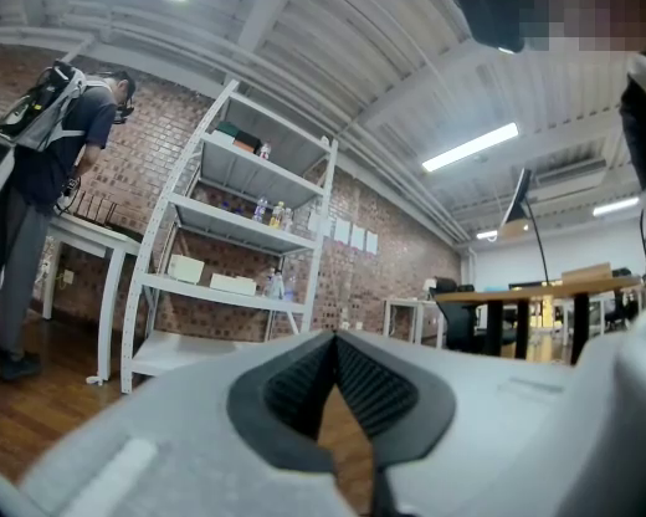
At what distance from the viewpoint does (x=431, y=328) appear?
283.0 cm

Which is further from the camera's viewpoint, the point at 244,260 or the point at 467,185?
the point at 467,185

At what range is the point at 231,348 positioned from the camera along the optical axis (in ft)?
3.842

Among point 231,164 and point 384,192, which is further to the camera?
point 384,192

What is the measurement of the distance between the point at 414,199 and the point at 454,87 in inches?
68.81

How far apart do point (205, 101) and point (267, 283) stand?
5.977 feet

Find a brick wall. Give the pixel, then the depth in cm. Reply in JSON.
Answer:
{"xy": [400, 266], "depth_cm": 266.9}

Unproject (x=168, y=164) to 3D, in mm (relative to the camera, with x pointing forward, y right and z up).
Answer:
(1110, -1226, 711)

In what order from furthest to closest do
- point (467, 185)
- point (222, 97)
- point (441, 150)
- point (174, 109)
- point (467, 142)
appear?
point (467, 185), point (441, 150), point (467, 142), point (174, 109), point (222, 97)

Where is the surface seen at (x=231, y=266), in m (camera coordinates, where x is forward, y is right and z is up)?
(1.401, -0.722, -0.074)

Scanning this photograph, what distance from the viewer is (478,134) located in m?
1.289

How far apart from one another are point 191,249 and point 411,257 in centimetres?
291.5

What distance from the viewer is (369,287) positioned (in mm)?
2262

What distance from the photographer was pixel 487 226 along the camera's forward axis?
11.488 ft

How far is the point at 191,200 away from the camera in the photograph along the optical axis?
2.515 ft

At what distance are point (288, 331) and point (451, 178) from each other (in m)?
3.030

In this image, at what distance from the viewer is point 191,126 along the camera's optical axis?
119.6 cm

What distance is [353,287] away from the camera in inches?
83.37
